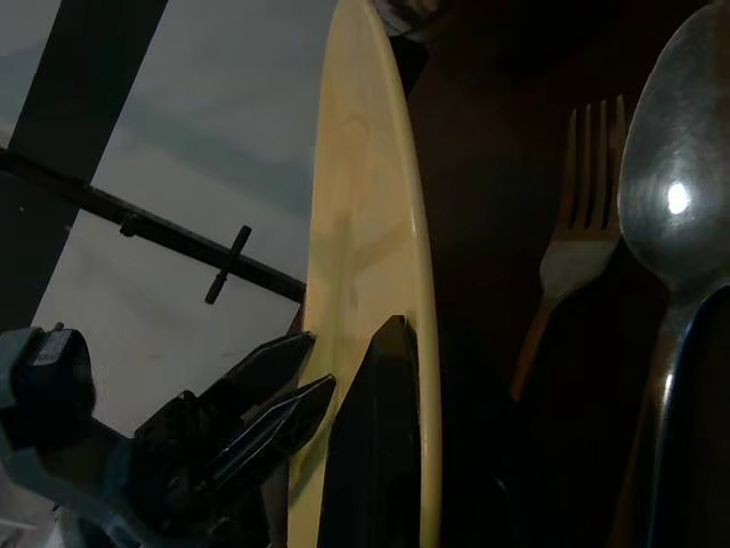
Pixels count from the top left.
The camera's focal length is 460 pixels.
Question: At what distance from the camera does the surface at (354, 176) appear? Use a full sentence.
Answer: In this image, the depth of the surface at (354, 176) is roughly 17.7 cm.

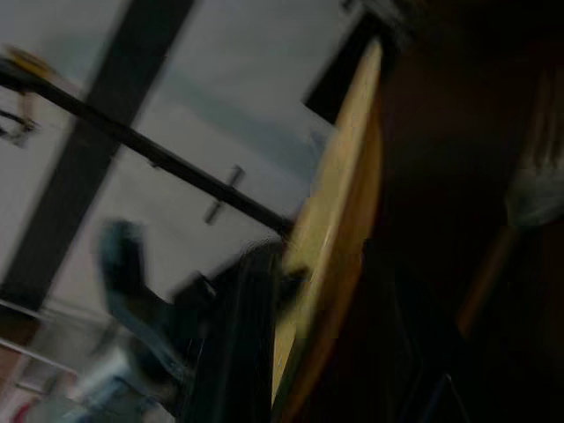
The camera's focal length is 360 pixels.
Question: At what distance from the camera does the surface at (206, 359) appear? Use a full sentence.
Answer: In this image, the depth of the surface at (206, 359) is roughly 7.0 cm.

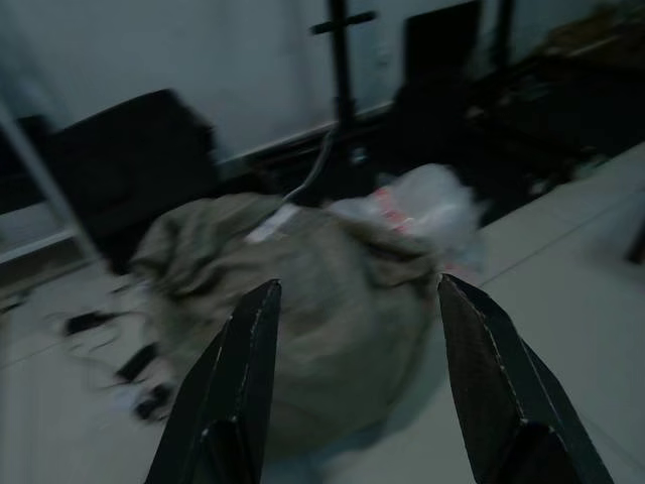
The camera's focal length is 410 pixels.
Question: At what distance from the camera does the surface at (277, 245) appear? Use a full sentence.
Answer: In this image, the depth of the surface at (277, 245) is roughly 73.5 cm.

